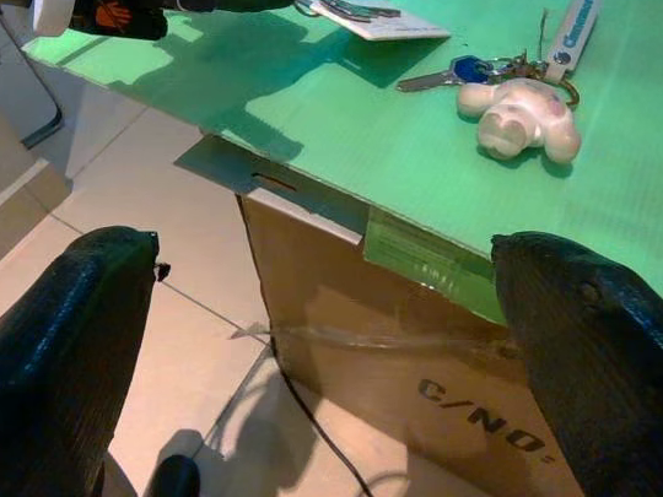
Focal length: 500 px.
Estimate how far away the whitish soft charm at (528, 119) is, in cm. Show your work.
True span ~ 4.3 cm
Edge pixels: (463, 114), (573, 123)
Span in the image = sqrt((573 - 463)**2 + (123 - 114)**2) = 110 px
Distance from the camera = focal length * true span / span in the image = 500 * 4.3 / 110 = 19.5 cm
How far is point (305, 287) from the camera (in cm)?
42.2
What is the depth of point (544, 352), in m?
0.083
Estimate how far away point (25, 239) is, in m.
0.955
